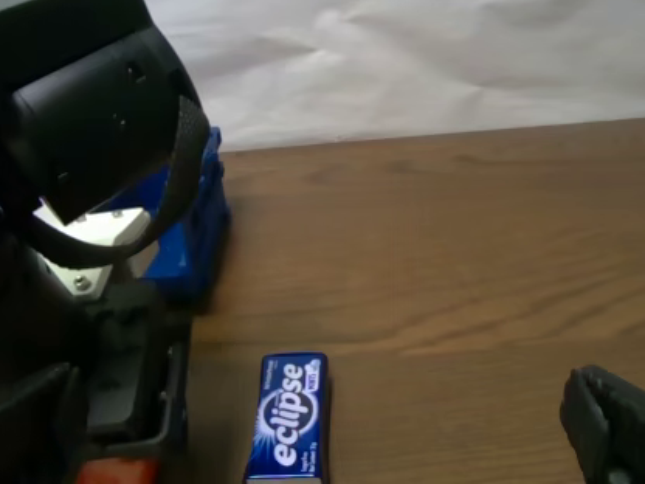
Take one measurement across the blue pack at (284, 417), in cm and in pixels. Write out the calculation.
Physical size ≈ 3.7 cm
Edges: (256, 417), (328, 419)
Apparent size = √((328 - 256)² + (419 - 417)²) = 72 px
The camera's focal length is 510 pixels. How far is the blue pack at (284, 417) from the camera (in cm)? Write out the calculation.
Distance = focal length × physical size / apparent size = 510 × 3.7 / 72 = 26.2 cm
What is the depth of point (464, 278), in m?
0.385
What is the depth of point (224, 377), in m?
0.317
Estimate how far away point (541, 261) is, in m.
0.397
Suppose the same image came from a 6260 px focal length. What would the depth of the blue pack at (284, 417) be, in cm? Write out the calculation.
Distance = focal length × physical size / apparent size = 6260 × 3.7 / 72 = 321.7 cm
